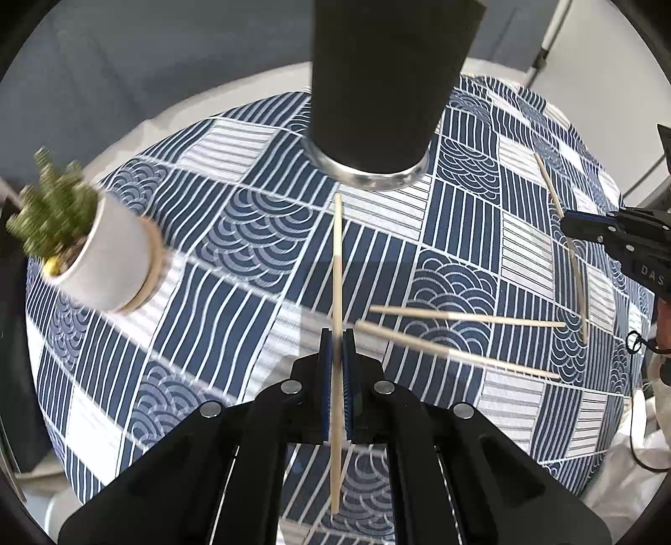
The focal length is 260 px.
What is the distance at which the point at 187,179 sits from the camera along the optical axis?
0.189 m

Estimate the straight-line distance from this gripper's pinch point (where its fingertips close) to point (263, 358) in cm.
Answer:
4.9

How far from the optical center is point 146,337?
0.143 meters

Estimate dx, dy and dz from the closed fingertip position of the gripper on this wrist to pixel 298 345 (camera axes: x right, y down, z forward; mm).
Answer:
(-21, 9, 22)

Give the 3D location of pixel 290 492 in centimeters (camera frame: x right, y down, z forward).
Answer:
(-2.7, 13.7, 11.7)

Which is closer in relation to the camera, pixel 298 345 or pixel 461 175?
pixel 298 345

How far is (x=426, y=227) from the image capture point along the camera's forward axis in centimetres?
18.9

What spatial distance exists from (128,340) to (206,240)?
0.321 feet

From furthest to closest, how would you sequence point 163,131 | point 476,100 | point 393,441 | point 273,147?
1. point 476,100
2. point 163,131
3. point 273,147
4. point 393,441

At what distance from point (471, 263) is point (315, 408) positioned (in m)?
0.166

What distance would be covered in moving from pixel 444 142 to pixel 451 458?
273mm

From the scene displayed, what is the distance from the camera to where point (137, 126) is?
21.5cm

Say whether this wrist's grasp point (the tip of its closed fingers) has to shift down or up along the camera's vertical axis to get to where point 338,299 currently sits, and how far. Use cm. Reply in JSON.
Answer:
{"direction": "up", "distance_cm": 2.1}

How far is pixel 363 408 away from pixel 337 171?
176mm

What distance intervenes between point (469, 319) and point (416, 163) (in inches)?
5.19

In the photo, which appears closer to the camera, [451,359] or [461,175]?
[451,359]

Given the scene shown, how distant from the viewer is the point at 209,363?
14.3 cm

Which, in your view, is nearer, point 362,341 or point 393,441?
point 393,441

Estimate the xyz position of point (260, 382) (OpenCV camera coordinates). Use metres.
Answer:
(-0.045, 0.066, 0.142)

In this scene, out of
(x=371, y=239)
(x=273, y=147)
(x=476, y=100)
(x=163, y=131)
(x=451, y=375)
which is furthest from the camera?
(x=476, y=100)

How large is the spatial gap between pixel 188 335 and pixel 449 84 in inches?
9.33

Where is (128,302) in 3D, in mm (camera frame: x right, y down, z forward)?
(-145, 20, 139)

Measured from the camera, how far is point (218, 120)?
0.712ft

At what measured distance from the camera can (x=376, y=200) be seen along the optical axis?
0.194m

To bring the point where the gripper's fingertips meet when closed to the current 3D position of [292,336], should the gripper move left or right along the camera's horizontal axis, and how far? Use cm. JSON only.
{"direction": "left", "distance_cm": 2.5}

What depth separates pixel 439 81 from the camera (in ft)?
0.374

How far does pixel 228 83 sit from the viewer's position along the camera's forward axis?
24.5cm
